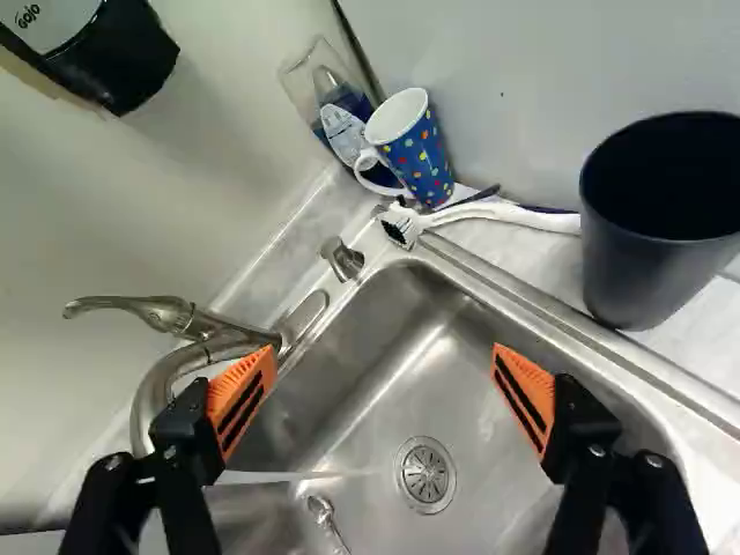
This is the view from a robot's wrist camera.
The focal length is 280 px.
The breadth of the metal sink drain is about 0.109m.
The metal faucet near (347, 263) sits 0.454m from the camera.
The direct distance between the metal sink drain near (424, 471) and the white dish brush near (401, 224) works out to 0.428m.
